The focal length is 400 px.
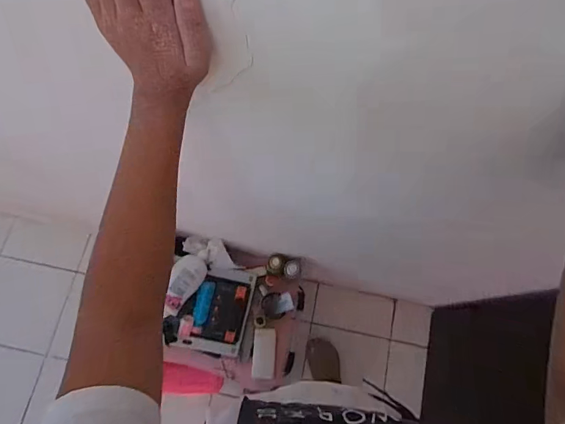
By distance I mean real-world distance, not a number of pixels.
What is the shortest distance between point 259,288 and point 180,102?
94.0 centimetres

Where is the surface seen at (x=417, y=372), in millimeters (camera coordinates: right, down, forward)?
(531, 633, 1557)

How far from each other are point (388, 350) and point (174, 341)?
0.847 meters

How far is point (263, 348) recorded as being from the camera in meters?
1.263

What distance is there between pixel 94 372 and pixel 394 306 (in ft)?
4.693

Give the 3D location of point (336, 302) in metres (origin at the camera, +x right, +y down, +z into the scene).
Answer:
(0.212, 0.356, 1.561)

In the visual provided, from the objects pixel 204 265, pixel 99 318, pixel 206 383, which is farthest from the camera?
pixel 206 383

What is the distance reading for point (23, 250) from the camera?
65.22 inches

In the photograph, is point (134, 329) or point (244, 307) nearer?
point (134, 329)

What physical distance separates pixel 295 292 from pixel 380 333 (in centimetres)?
39.5

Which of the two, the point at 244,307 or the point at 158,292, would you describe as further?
the point at 244,307

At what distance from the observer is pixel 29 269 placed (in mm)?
1724

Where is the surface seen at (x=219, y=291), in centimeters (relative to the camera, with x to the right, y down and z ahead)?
(-18.8, 23.9, 118.6)

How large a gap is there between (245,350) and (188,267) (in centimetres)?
32.7

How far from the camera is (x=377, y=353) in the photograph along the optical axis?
155.7cm

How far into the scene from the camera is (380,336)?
156.7cm

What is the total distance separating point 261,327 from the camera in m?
1.246

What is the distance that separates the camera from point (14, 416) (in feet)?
5.831

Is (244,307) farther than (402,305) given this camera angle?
No

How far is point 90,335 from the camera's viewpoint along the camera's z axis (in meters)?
0.337

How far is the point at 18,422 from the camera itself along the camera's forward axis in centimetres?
179.2

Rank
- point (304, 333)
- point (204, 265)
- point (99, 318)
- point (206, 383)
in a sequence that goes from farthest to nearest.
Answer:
point (304, 333) > point (206, 383) > point (204, 265) > point (99, 318)

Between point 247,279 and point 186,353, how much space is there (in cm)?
30.1
